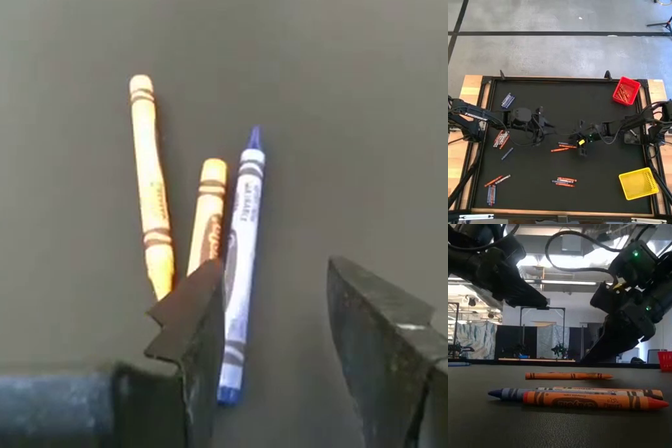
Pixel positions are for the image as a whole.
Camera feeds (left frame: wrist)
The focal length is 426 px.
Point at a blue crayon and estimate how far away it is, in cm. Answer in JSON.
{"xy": [238, 260], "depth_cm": 12.9}
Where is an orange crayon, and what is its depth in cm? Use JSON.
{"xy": [207, 213], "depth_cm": 13.7}
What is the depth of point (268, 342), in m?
0.130
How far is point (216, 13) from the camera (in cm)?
19.6
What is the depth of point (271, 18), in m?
0.192
